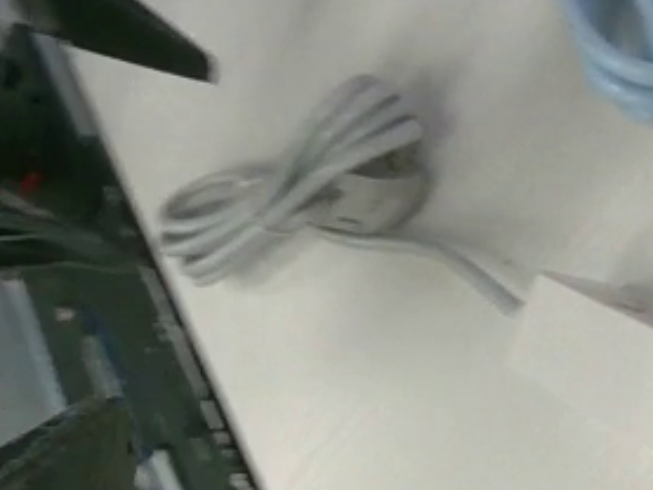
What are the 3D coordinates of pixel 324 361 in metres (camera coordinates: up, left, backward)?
(-0.052, 0.000, -0.450)

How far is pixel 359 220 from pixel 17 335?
0.35m

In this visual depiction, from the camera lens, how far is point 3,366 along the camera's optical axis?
70.1cm

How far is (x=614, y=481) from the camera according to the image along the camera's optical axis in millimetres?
327

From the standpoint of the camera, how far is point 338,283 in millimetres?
449

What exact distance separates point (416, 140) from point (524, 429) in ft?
0.41

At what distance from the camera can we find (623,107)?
326 millimetres

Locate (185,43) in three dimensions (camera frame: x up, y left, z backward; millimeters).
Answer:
(74, 51, -386)

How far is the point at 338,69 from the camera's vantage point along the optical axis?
46.9cm

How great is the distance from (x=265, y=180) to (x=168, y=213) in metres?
0.08

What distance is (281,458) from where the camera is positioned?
46.5 centimetres

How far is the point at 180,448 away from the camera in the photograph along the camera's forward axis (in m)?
0.53

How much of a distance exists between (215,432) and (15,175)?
25.3 cm

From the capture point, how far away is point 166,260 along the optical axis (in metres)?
0.56

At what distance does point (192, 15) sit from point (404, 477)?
0.973 ft

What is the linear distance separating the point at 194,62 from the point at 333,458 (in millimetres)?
174

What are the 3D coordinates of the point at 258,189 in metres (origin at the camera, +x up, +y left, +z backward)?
(0.025, 0.029, -0.469)

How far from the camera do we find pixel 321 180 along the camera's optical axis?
1.381 feet
